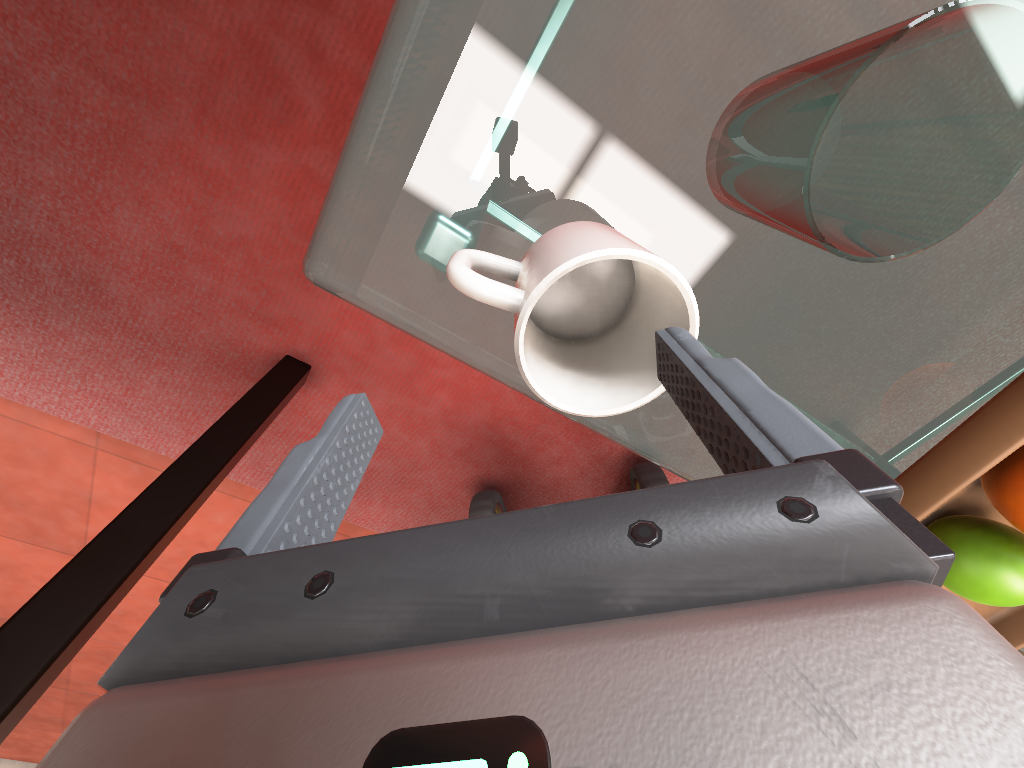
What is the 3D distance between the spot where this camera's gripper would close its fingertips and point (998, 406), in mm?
373

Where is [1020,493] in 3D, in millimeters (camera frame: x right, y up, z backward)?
(350, -75, -272)

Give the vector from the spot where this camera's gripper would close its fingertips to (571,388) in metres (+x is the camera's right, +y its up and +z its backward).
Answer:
(0.032, -0.002, -0.052)

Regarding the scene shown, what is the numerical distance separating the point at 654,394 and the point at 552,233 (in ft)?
0.327

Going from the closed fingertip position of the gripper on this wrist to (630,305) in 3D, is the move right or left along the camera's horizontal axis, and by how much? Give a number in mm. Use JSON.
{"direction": "right", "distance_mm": 73}

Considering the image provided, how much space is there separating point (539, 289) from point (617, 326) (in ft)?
0.336

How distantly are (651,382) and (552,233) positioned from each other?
94 mm

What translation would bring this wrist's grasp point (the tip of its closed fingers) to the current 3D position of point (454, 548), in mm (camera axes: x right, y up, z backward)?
(-8, -26, 91)

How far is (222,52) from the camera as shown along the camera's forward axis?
0.515 meters

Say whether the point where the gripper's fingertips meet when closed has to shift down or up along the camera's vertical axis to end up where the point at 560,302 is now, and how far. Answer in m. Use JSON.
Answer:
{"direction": "up", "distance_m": 0.050}

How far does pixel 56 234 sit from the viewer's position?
62.7 cm

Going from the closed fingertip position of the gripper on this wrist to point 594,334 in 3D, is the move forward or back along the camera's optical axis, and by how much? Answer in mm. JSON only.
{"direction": "forward", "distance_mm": 100}

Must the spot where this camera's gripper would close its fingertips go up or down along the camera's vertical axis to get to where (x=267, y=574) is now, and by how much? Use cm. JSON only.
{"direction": "down", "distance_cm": 3.2}

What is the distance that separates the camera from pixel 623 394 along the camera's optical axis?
7.76 inches

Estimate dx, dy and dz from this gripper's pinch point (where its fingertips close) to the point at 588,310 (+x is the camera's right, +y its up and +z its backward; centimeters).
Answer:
(4.8, 4.6, -9.2)

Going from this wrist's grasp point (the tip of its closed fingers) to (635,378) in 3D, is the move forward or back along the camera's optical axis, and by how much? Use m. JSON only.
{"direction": "forward", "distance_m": 0.048}

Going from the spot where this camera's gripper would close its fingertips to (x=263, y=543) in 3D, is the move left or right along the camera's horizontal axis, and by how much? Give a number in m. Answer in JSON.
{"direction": "left", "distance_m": 0.057}

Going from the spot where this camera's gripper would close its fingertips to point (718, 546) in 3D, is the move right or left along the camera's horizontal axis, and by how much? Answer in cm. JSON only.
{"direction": "right", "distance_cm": 2.8}

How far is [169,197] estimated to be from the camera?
60.2 centimetres

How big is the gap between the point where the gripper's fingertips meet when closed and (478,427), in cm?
69.4
